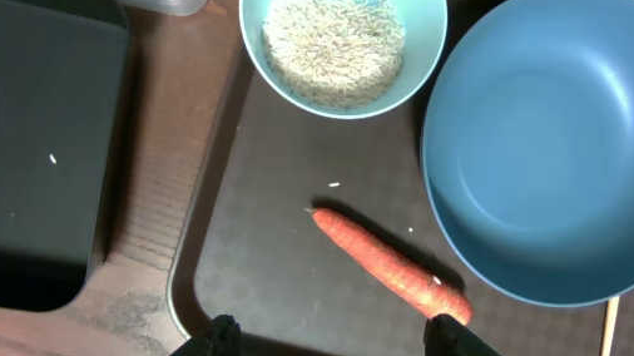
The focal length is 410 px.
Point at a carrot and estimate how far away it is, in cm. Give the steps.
Location: (431, 296)
Edges: (315, 220), (468, 320)
Apparent size = √((468 - 315)² + (320 - 220)²) = 183 px
Physical size ≈ 12.3 cm
Depth = focal length × physical size / apparent size = 410 × 12.3 / 183 = 27.6 cm
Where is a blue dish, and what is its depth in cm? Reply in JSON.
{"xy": [570, 134], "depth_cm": 29.9}
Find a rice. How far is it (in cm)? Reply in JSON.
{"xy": [333, 34], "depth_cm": 26.0}
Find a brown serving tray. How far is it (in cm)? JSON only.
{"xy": [261, 271], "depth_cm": 28.1}
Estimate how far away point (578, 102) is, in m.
0.30
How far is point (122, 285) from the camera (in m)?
0.27
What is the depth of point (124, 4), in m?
0.26
